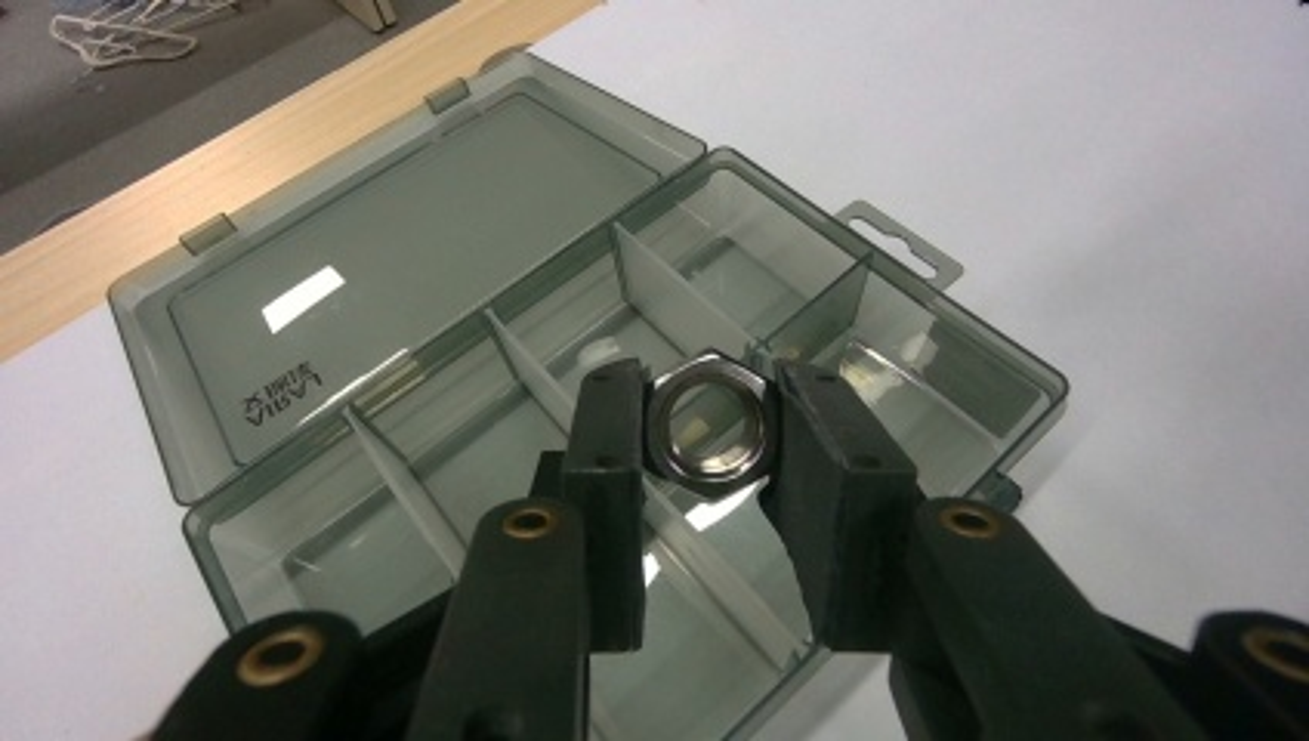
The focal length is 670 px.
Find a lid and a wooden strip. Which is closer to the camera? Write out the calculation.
Lid: at (301, 291), depth ≈ 25.3 cm
Wooden strip: at (60, 270), depth ≈ 31.0 cm
Comparison: 25.3 < 31.0
Answer: lid
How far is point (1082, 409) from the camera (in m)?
0.21
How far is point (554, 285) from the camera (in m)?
0.21
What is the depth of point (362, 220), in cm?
27.0
